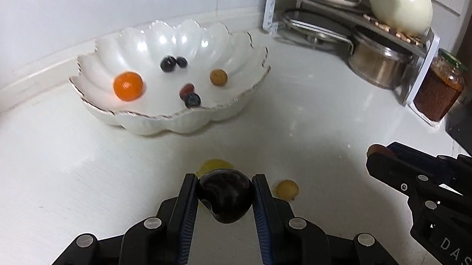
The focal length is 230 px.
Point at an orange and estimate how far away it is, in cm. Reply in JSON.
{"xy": [128, 86], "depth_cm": 29.7}
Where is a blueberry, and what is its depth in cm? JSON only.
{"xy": [167, 64], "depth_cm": 36.1}
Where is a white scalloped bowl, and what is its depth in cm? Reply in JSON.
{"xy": [138, 51], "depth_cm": 38.0}
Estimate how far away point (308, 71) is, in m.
0.431
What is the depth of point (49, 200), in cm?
19.0
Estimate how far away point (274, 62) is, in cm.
44.4
